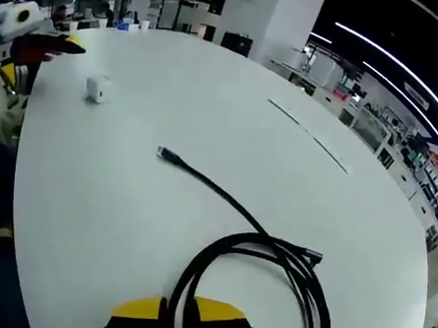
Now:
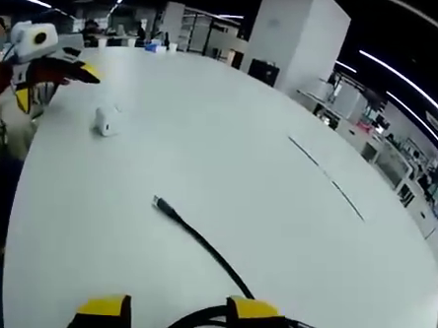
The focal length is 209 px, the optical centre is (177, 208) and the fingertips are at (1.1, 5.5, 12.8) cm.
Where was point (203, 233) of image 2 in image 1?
[208, 176]
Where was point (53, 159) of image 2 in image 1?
[51, 126]
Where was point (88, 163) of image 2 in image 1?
[85, 127]
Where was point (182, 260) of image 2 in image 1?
[194, 200]
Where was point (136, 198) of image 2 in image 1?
[140, 151]
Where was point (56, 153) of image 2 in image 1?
[53, 121]
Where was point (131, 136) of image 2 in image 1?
[124, 101]
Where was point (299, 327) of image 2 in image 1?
[307, 254]
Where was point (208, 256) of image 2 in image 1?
[216, 196]
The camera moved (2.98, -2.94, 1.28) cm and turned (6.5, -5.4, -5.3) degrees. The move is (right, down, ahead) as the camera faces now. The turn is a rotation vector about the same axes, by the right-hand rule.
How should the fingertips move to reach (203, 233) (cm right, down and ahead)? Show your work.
Match in image 1: (208, 176)
Lens distortion: small
Without the rotation = (208, 176) rotated by (-6.5, 5.4, 5.3) degrees = (230, 203)
Parallax in y = 203 - 233 = -30 px
Pixels from centre = 203 - 208 = -5 px
Depth = (focal length * move down - pixels from centre * move ahead) / parallax = (209 * (-2.94) - (-5) * 1.28) / (-30) = (-614.46 - (-6.4)) / (-30) = -608.06 / (-30) = 20.3 cm
Right of the camera = (x - centre x) * depth / focal length = (203 - 177) * 20.3 / 209 = 2.5 cm
Down from the camera = (y - centre y) * depth / focal length = (233 - 208) * 20.3 / 209 = 2.4 cm
Offset = (right, down, depth) - fingertips = (2.5, 2.4, 20.3) - (1.1, 5.5, 12.8) = (1.4, -3.1, 7.5) cm
Between the fingers? no
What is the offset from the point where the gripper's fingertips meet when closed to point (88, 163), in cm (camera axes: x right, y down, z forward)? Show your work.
Match in image 1: (85, 127)
Lens distortion: large, but it has little effect on this depth
Without the rotation = (85, 127) rotated by (-6.5, 5.4, 5.3) degrees = (117, 149)
Parallax in x = 117 - 88 = 29 px
Pixels from centre = 117 - 177 = -60 px
Depth = (focal length * move right - pixels from centre * move ahead) / parallax = (209 * 2.98 - (-60) * 1.28) / 29 = (622.82 - (-76.8)) / 29 = 699.62 / 29 = 24.1 cm
Right of the camera ~ -11.1 cm
Down from the camera ~ -5.7 cm
Offset = (right, down, depth) - fingertips = (-11.1, -5.7, 24.1) - (1.1, 5.5, 12.8) = (-12.2, -11.2, 11.3) cm
Between the fingers? no
